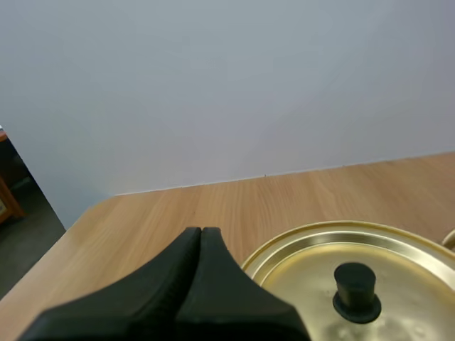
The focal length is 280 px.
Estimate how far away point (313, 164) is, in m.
0.49
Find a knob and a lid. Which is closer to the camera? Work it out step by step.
Knob: pixel (355, 290), depth: about 15.6 cm
Lid: pixel (313, 274), depth: about 21.0 cm
Depths: 15.6 < 21.0
Answer: knob
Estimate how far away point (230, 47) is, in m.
0.41
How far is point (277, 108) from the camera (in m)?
0.45
